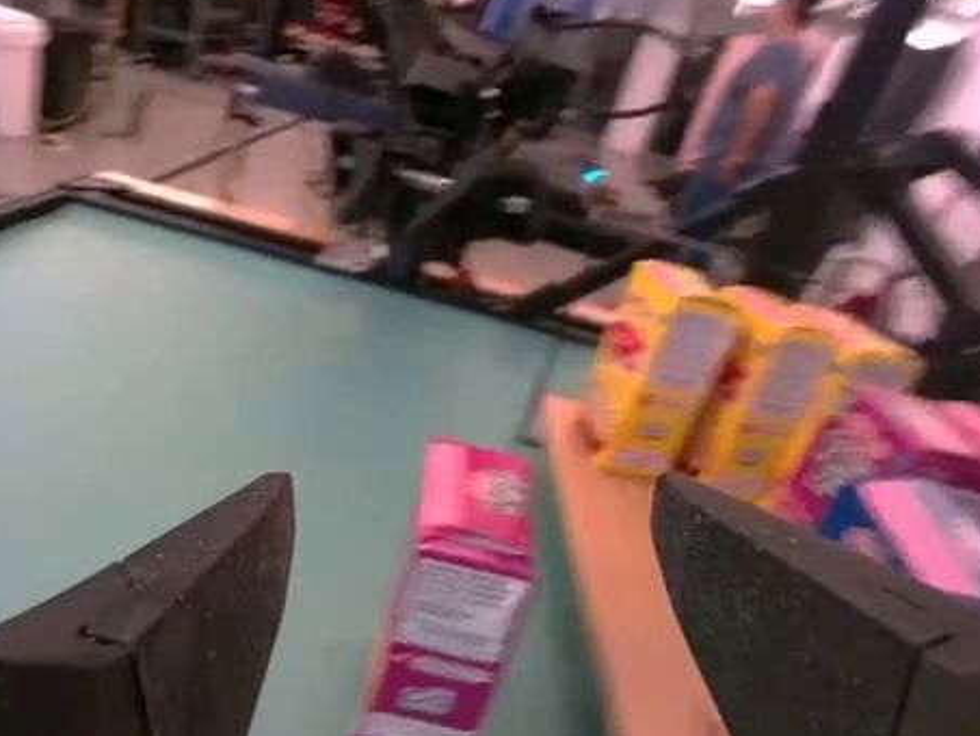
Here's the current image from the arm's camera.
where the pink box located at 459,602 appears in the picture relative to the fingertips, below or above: below
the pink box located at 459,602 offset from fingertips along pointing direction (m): 0.09
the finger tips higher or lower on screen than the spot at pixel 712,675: higher
